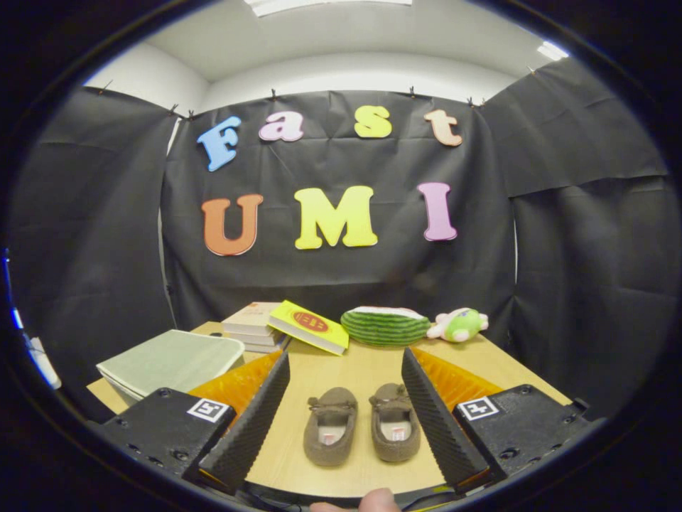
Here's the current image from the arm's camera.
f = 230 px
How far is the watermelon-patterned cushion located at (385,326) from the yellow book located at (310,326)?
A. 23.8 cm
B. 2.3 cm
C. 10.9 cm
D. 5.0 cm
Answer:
A. 23.8 cm
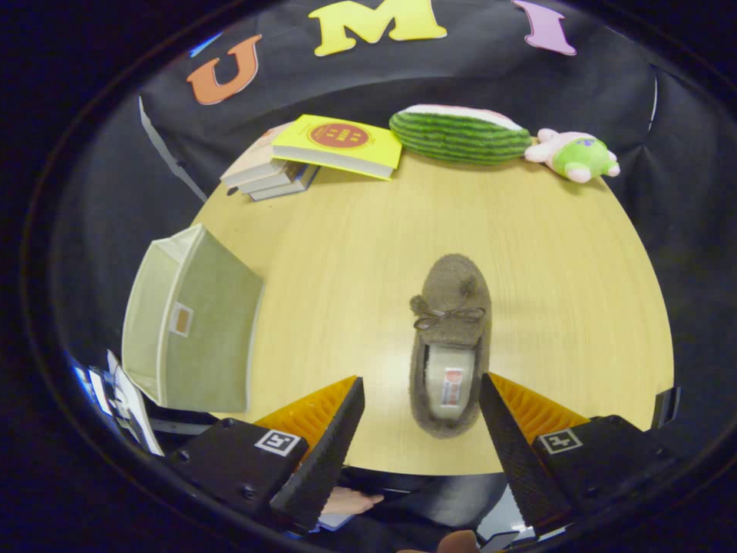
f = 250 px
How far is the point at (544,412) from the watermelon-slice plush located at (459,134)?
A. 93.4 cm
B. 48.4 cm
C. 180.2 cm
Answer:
B. 48.4 cm
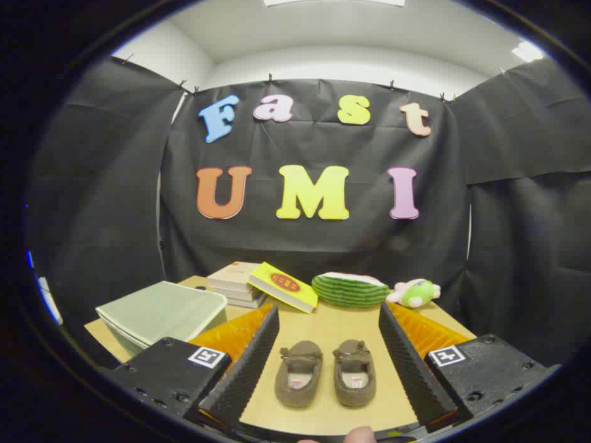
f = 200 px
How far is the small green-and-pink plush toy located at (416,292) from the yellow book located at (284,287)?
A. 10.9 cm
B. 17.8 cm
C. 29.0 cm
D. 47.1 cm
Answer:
D. 47.1 cm
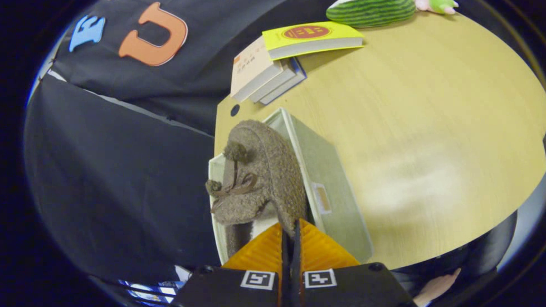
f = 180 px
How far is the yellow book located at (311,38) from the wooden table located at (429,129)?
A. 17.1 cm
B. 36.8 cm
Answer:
B. 36.8 cm
